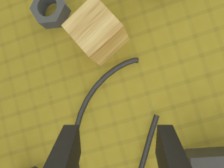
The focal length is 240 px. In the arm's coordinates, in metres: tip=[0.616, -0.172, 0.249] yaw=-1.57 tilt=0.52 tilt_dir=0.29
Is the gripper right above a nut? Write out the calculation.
Nut: pixel (45, 3)
Where the gripper would land: (144, 122)
Offset right in the picture: about -0.119 m
Offset up in the picture: about 0.143 m
Picture right, in the arm's axes = (cos(yaw), sin(yaw)) = (cos(-1.57), sin(-1.57)) = (0.001, -1.000)
Picture up, in the arm's axes = (-sin(yaw), cos(yaw)) = (1.000, 0.001)
Move = offset right * picture right + offset up * picture up = -0.119 * (0.001, -1.000) + 0.143 * (1.000, 0.001) = (0.143, 0.119) m
New position = tip + move = (0.616, -0.172) + (0.143, 0.119) = (0.759, -0.053) m
Length of the move = sqrt(0.143^2 + 0.119^2) = 0.186 m
Lined up (within 0.02 m)? 0.186 >= 0.02, so no
